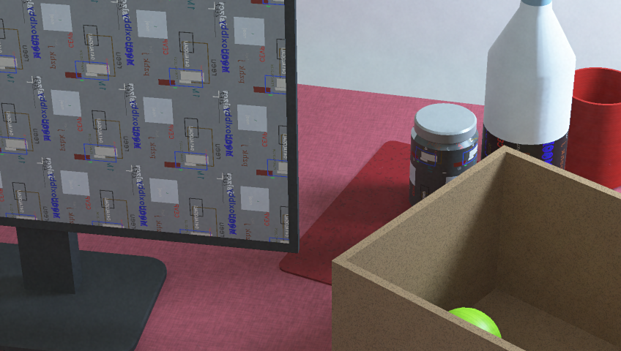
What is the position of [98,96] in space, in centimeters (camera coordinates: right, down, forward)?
(-19.8, -7.4, 135.4)

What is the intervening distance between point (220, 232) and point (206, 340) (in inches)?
4.62

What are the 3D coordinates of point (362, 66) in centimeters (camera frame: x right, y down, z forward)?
(7.1, -14.9, 196.9)

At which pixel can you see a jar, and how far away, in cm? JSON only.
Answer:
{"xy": [440, 148], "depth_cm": 157.4}

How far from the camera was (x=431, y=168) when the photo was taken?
5.213 feet

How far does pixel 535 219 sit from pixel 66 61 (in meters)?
0.482

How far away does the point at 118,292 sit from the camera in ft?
4.932

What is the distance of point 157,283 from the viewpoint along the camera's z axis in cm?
151.6

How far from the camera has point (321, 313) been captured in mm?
1487

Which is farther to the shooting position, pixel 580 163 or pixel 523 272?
pixel 580 163

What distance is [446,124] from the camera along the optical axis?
1580mm

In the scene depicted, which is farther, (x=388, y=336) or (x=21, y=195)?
(x=21, y=195)

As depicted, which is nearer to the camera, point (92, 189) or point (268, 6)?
point (268, 6)

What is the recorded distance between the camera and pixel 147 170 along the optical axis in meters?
1.390

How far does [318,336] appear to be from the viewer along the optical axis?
4.772ft

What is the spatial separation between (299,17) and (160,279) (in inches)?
21.98

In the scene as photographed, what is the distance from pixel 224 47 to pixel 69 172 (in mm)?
219

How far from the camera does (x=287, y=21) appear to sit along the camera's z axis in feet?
4.196
